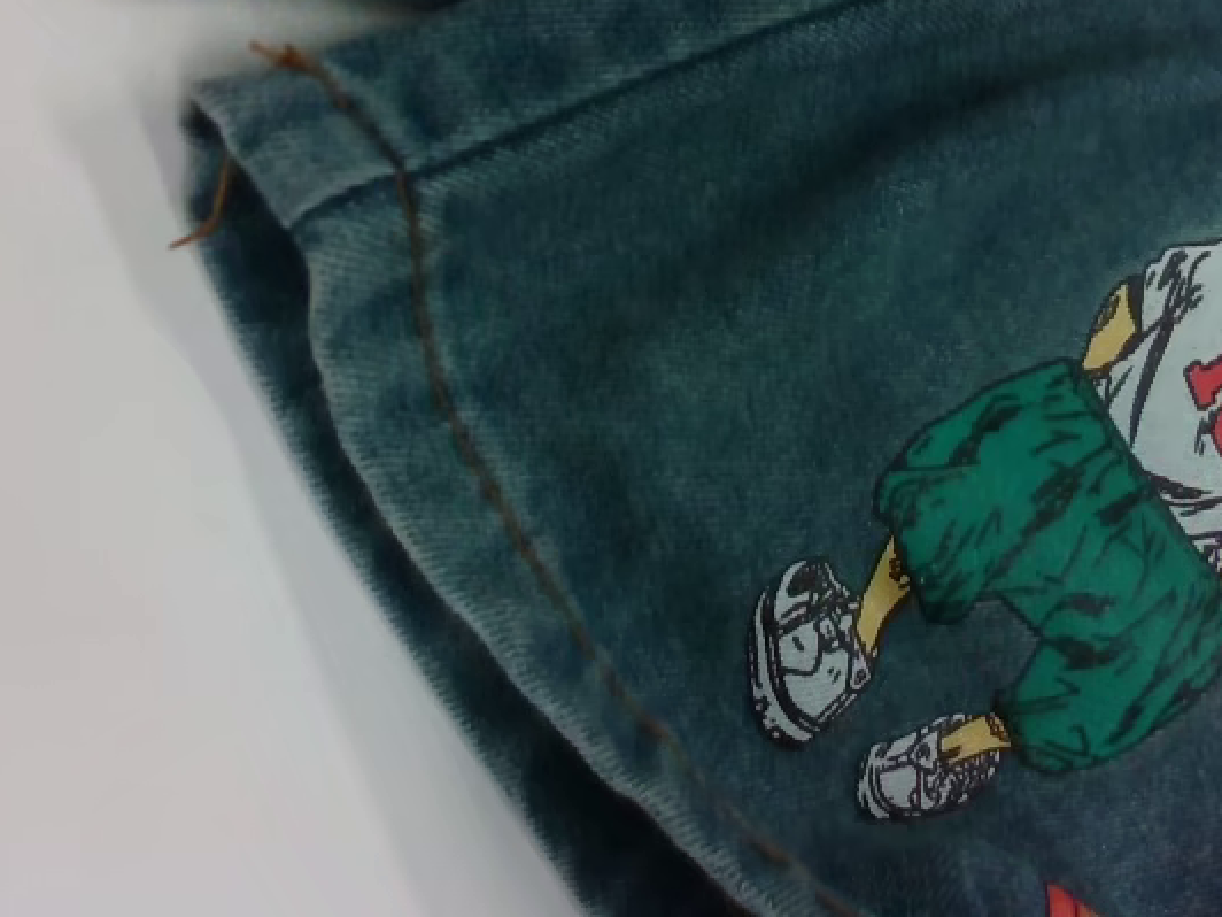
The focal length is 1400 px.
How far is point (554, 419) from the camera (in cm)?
17.7
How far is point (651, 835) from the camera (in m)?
0.181
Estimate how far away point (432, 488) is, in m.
0.171
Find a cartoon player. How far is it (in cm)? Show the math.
Position in the image: (1115, 490)
Edges: (994, 385), (1212, 679)
Apparent size = √((1212 − 994)² + (679 − 385)²) = 366 px
Real size ≈ 5.5 cm
Depth = focal length × real size / apparent size = 1400 × 5.5 / 366 = 21.0 cm
